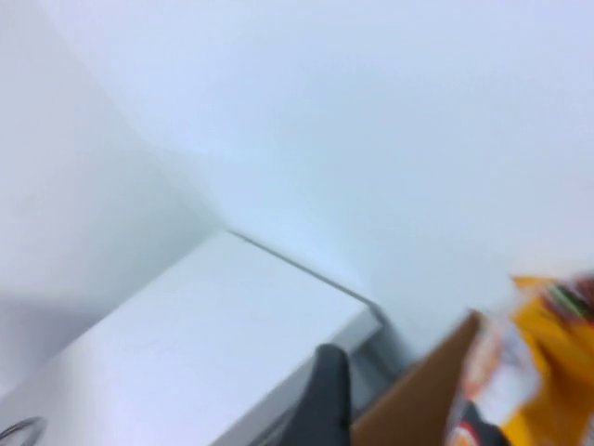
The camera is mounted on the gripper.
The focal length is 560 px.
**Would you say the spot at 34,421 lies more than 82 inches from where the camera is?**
No.

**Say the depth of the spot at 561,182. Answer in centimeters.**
28.1 centimeters.

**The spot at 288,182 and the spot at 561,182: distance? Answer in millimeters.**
377 millimeters.

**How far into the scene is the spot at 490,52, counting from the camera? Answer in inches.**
10.4 inches.

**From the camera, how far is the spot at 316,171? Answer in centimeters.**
54.1 centimeters.

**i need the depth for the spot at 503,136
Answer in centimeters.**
29.3 centimeters.

